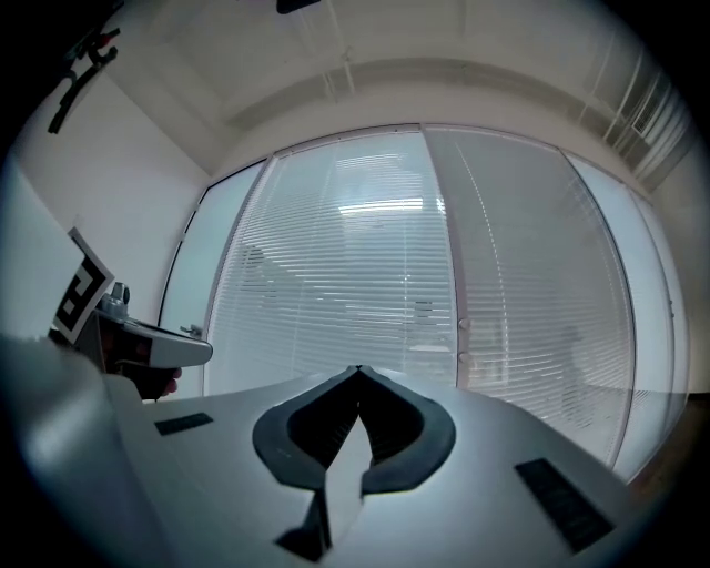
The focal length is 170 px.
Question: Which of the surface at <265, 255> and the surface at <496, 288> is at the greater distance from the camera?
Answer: surface at <265, 255>

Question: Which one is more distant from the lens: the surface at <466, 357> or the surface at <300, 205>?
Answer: surface at <300, 205>

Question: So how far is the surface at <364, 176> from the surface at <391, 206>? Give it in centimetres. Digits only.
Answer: 23

